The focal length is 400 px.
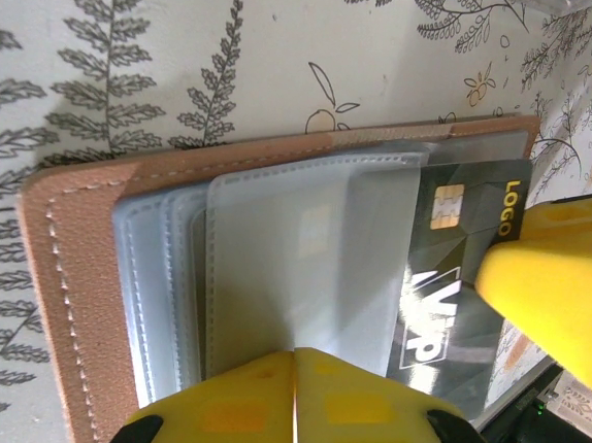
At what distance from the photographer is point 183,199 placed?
0.063m

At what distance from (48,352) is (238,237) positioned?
0.122 feet

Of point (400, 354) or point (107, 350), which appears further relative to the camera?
point (400, 354)

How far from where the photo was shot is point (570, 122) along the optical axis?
0.610ft

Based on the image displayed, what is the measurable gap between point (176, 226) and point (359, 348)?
6.3 cm

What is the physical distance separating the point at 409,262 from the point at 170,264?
0.197 ft

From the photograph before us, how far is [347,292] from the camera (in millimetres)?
95

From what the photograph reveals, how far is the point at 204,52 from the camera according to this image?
6.4 centimetres

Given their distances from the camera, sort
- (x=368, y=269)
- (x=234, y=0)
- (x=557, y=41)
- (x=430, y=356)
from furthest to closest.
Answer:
(x=557, y=41)
(x=430, y=356)
(x=368, y=269)
(x=234, y=0)

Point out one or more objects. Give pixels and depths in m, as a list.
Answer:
- card holder [58,284]: 0.059 m

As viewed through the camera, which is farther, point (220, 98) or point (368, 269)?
point (368, 269)

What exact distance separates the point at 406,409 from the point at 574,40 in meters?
0.161

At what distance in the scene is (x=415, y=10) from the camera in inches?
3.60

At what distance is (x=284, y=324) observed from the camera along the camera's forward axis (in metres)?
0.086

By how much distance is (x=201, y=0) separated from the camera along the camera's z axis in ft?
0.199

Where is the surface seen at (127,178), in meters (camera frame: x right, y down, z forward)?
(-0.025, -0.006, 0.060)

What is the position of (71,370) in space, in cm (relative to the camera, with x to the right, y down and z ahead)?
(-3.7, 2.5, 6.6)

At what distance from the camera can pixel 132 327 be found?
6.8 cm
